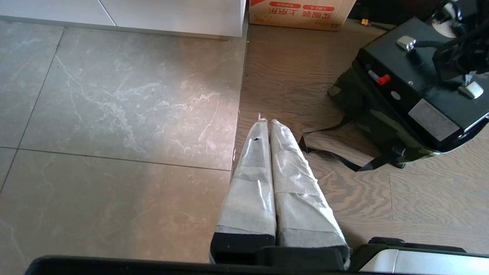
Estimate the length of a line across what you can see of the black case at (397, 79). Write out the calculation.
Real size ≈ 29.8 cm
Edges: (375, 39), (439, 153)
Apparent size = √((439 − 375)² + (153 − 39)²) = 131 px
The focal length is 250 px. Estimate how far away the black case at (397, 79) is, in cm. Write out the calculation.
Distance from the camera = focal length × real size / apparent size = 250 × 29.8 / 131 = 56.9 cm
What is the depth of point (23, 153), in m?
0.680
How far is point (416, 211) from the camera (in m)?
0.649
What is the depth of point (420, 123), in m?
0.533
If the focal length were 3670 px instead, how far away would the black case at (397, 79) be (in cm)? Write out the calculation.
Distance from the camera = focal length × real size / apparent size = 3670 × 29.8 / 131 = 834.9 cm
